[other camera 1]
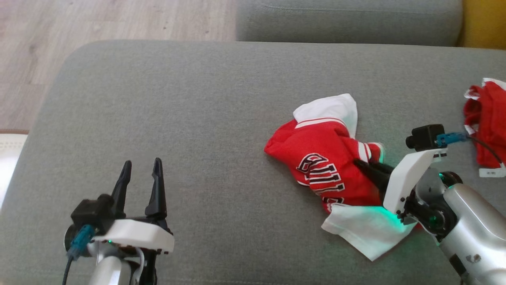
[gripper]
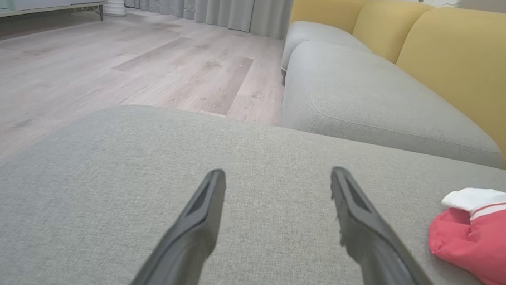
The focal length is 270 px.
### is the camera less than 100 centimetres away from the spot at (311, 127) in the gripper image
yep

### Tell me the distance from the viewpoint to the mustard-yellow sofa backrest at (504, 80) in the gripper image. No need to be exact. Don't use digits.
seventy-six centimetres

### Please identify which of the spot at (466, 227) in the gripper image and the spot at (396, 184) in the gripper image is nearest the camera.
the spot at (466, 227) in the gripper image

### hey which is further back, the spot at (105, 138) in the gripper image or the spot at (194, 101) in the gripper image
the spot at (194, 101) in the gripper image

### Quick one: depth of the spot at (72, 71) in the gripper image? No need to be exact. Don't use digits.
one hundred fifty-one centimetres

